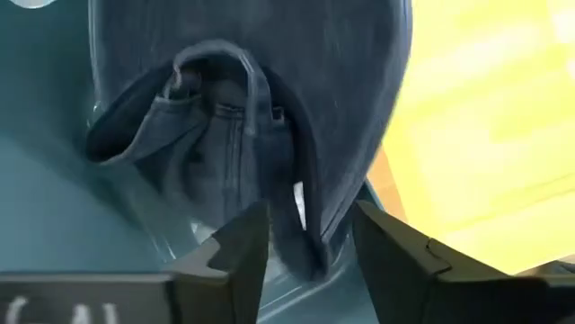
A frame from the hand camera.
which nearer point (333, 69) vs point (238, 105) - point (333, 69)
line length the denim hat at (269, 117) to point (105, 241) - 0.143 metres
measured depth of the denim hat at (269, 117) - 0.163 metres
camera range to point (278, 54) - 0.160 metres
